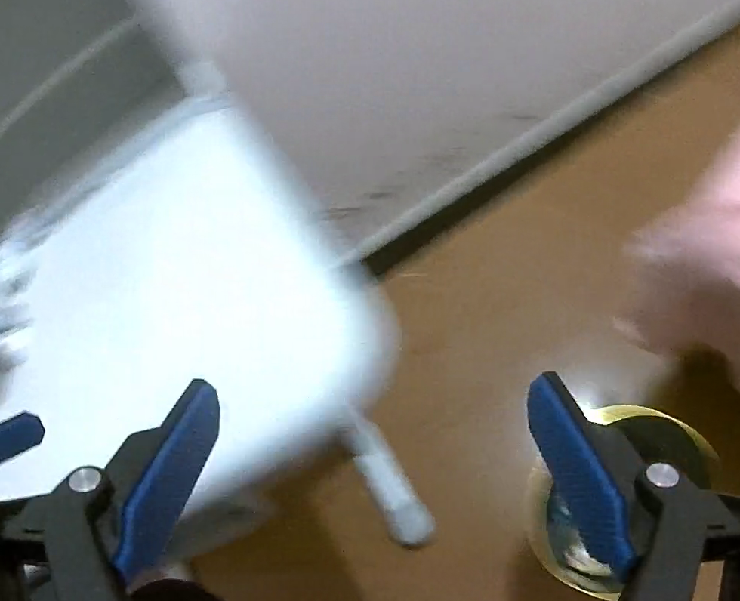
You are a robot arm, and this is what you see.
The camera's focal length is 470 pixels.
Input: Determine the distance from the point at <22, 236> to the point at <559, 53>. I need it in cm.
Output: 109.1 cm
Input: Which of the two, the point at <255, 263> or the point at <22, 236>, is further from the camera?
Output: The point at <22, 236>
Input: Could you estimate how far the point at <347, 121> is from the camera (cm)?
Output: 80.8 cm
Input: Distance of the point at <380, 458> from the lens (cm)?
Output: 83.7 cm
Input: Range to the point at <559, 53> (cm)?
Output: 90.0 cm
